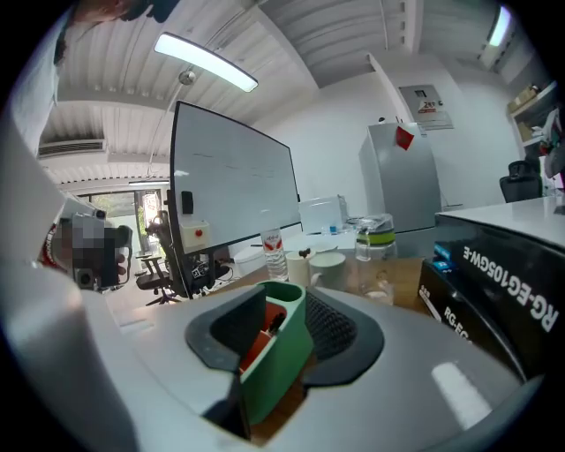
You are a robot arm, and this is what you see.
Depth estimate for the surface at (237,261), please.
180.6 cm

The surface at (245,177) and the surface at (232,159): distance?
15.7 cm

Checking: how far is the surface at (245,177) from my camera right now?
92.8 cm

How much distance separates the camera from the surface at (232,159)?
84.3 cm

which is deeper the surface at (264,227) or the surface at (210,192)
the surface at (210,192)

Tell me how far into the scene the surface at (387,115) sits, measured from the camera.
111.6 cm

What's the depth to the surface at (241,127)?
91.8 cm

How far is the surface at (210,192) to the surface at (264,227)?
50.6 cm

